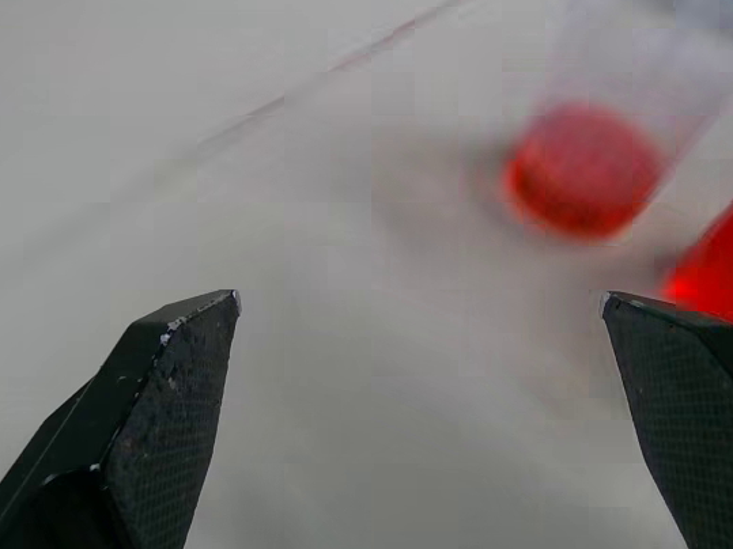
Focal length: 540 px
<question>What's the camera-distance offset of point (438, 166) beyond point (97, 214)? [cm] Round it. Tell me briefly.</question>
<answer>About 4 cm further away.</answer>
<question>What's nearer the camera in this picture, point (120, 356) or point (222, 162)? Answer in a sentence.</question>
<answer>Point (120, 356) sits closer.</answer>
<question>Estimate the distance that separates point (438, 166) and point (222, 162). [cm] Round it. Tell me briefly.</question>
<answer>roughly 10 cm</answer>
